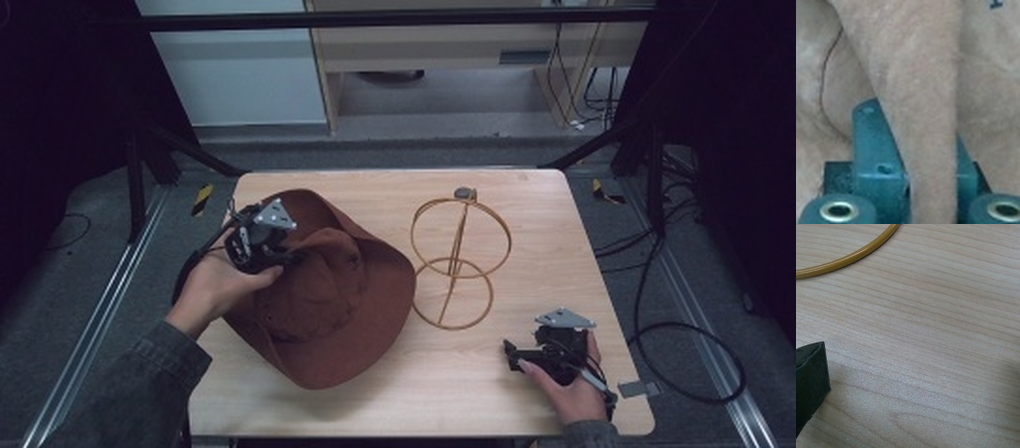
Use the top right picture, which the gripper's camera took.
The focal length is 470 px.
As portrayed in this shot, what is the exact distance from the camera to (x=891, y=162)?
0.283 ft

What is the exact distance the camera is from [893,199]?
0.082 metres

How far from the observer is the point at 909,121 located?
87 millimetres

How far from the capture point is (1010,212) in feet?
0.257

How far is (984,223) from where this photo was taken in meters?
0.074

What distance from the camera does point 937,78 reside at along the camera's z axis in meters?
0.088

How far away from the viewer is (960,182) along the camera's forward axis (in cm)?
8.6

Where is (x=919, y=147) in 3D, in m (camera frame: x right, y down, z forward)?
(0.002, 0.006, 0.085)

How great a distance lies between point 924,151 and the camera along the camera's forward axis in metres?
0.085

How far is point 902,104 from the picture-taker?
0.289 feet
